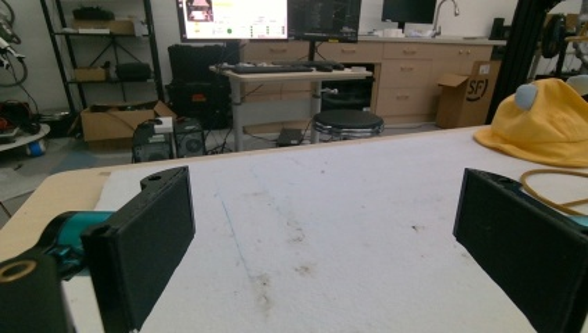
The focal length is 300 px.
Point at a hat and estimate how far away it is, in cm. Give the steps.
Location: (545, 125)
Edges: (530, 83), (530, 160)
Apparent span = 160 - 83 = 77 px
True span: about 13.0 cm
Distance from the camera = focal length * true span / apparent span = 300 * 13.0 / 77 = 50.6 cm
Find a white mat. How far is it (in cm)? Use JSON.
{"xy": [326, 236], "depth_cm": 28.4}
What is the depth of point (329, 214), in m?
0.320
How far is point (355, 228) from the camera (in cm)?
29.7
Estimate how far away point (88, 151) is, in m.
2.262
